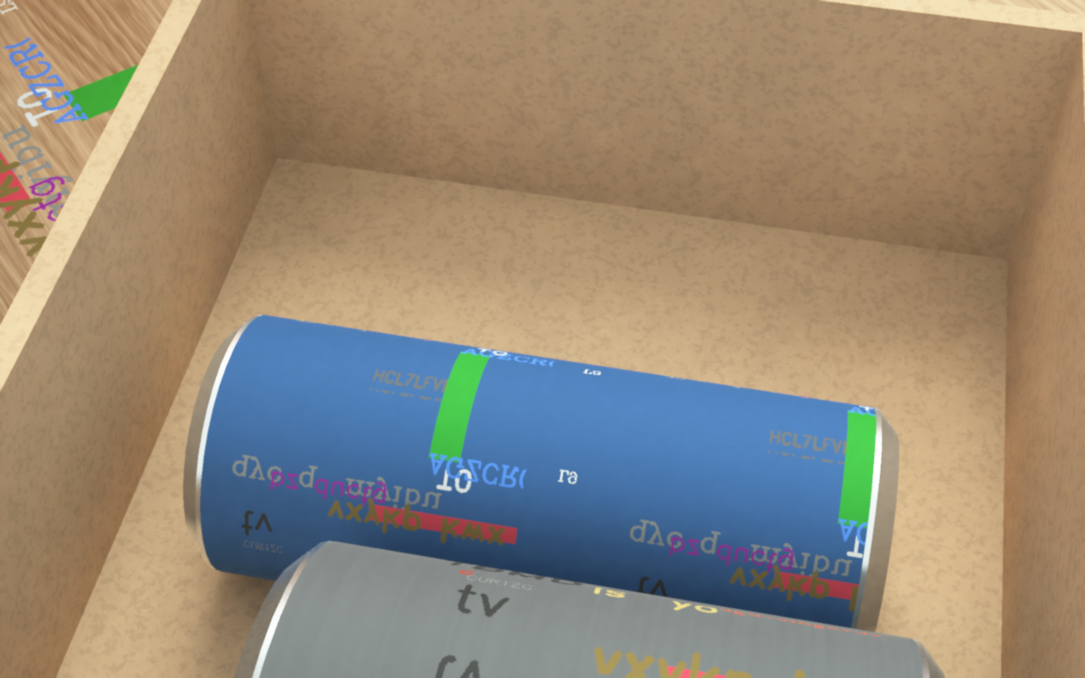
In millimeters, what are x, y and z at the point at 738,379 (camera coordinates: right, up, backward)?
(46, -9, -379)

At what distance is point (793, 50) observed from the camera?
0.366 meters

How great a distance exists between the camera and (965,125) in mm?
373

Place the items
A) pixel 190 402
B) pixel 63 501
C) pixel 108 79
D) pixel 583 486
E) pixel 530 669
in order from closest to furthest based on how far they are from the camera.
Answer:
pixel 530 669 < pixel 583 486 < pixel 63 501 < pixel 190 402 < pixel 108 79

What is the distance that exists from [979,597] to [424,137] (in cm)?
17.4

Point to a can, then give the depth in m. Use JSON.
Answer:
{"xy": [538, 471], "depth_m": 0.301}

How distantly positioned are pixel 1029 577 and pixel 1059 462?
0.026 meters

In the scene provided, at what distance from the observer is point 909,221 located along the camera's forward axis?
399 millimetres

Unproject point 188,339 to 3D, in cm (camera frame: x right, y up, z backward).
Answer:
(-8.2, 0.0, -37.8)

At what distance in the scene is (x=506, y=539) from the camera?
0.990ft

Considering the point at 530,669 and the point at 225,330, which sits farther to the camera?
the point at 225,330

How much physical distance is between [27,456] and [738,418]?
0.132 m

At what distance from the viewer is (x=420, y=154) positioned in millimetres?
414

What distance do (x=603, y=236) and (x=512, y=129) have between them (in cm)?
3.5

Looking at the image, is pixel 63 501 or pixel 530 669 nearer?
pixel 530 669

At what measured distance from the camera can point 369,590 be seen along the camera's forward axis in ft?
0.857

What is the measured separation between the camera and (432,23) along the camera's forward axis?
0.380m

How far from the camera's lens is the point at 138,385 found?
0.351m
